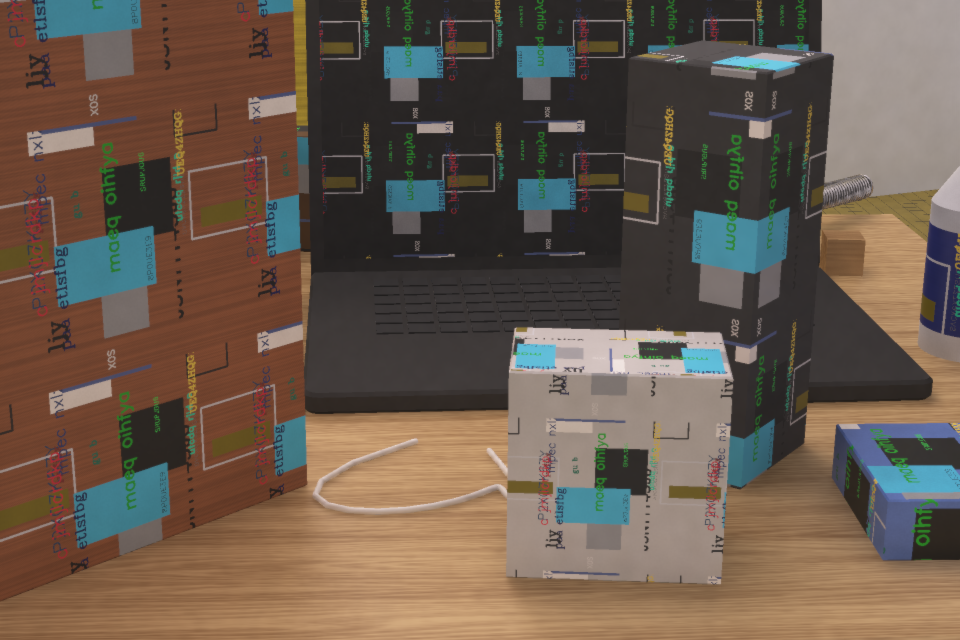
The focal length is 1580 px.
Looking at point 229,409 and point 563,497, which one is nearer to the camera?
point 563,497

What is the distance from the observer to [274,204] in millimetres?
699

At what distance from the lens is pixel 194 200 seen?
667 mm

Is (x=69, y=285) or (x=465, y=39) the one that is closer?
(x=69, y=285)

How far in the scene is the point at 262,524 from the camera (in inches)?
28.05

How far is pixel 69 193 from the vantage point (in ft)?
2.042

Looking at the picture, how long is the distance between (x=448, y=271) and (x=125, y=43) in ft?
1.484

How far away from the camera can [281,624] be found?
2.055ft

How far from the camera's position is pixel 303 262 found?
111.6 cm

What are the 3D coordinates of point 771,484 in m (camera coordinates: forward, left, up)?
(0.758, -0.140, -0.079)

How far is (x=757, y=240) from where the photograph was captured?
2.340 ft

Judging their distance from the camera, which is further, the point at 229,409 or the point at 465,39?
the point at 465,39

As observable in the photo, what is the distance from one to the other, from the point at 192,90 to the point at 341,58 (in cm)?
39.4

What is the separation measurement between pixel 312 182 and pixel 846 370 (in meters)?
0.376

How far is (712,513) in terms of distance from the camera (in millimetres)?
650

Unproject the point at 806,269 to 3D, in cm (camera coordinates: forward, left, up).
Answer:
(76.5, -15.8, 2.4)

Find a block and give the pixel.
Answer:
(842,252)

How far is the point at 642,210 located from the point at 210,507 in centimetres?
24.2
